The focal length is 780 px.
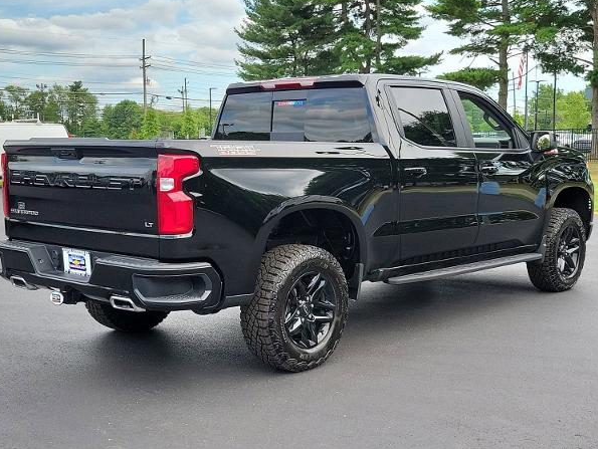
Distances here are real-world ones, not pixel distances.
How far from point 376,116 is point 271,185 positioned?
4.17 feet

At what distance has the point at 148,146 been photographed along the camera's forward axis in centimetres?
435

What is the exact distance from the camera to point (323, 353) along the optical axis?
513 centimetres

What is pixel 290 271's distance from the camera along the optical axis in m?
4.85

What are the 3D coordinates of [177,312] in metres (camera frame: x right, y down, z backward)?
(-1.06, 0.77, -6.78)

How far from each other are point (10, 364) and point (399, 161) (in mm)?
3073

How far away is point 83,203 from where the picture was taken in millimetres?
4749

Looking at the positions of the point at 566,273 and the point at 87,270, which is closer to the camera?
the point at 87,270

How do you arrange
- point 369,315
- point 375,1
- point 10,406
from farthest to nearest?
point 375,1, point 369,315, point 10,406

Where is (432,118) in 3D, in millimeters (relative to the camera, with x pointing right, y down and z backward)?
(1068, -851, -6214)

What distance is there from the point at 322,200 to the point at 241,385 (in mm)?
1285

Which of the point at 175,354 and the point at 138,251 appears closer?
the point at 138,251

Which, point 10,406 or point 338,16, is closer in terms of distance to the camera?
point 10,406

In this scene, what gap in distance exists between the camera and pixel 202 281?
14.8ft

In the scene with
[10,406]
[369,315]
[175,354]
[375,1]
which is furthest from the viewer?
[375,1]

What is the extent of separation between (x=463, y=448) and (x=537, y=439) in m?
0.40

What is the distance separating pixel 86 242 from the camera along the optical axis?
4756mm

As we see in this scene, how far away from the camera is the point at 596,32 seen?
33745 millimetres

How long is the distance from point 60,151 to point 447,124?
10.1 feet

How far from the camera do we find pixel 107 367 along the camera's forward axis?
519cm

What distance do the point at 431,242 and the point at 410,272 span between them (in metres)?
0.30

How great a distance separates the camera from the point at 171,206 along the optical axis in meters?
4.34

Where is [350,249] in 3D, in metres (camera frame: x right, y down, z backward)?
(0.37, 0.18, -5.60)
